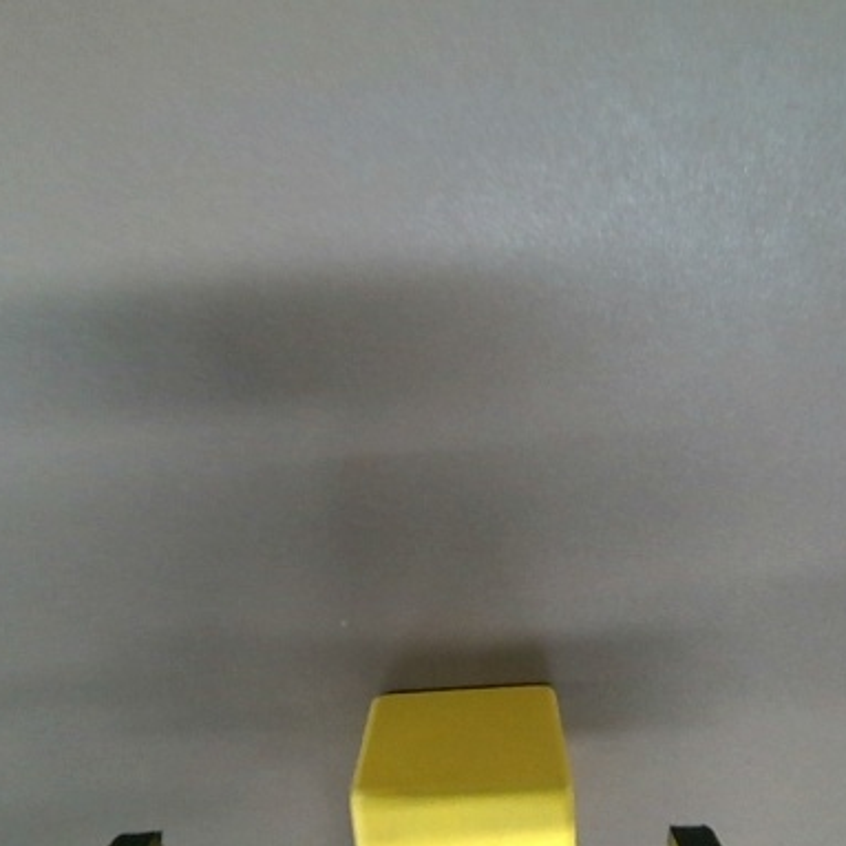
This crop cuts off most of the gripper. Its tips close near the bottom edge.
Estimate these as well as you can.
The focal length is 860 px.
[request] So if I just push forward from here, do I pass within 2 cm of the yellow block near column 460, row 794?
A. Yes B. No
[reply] A
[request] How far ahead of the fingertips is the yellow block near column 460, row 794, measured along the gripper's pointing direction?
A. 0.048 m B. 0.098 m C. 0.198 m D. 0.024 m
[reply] D
